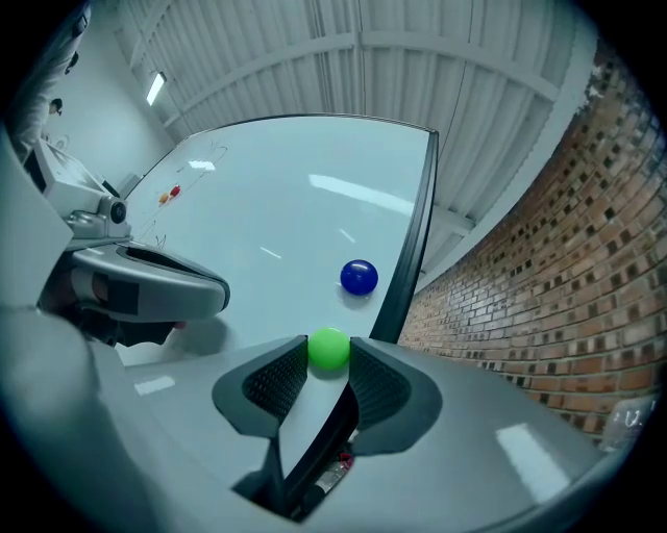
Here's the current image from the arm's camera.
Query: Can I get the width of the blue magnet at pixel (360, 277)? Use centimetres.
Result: 3
